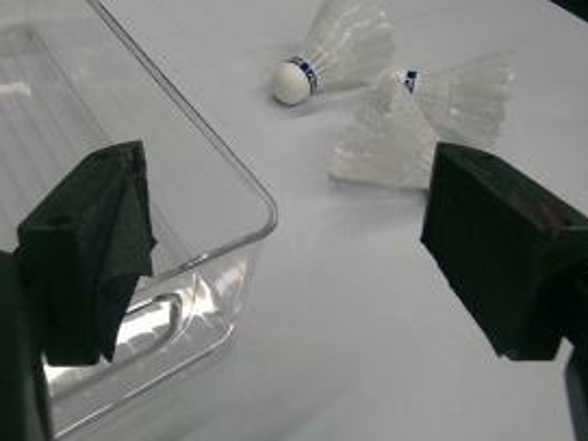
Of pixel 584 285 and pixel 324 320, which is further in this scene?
pixel 324 320

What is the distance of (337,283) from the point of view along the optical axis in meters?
0.223

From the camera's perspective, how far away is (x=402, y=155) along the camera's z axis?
0.243 meters

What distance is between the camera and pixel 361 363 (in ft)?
0.655

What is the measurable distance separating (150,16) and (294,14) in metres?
0.119

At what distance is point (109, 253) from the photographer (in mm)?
84

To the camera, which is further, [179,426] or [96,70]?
[96,70]

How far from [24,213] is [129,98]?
0.228 feet

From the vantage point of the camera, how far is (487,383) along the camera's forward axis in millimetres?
209

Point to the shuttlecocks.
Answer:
(380, 142)

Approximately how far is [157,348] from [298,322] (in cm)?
6.2

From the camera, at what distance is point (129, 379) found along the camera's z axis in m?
0.170

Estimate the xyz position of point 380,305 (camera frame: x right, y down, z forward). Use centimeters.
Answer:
(4.0, 3.9, 22.1)

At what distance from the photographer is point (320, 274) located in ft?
0.734

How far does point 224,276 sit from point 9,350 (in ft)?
0.278

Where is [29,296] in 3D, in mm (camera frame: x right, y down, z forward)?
(-40, 11, 68)

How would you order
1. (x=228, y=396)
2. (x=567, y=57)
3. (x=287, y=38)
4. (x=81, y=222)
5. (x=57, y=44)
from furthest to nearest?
(x=567, y=57), (x=287, y=38), (x=57, y=44), (x=228, y=396), (x=81, y=222)

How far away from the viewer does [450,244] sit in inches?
4.00
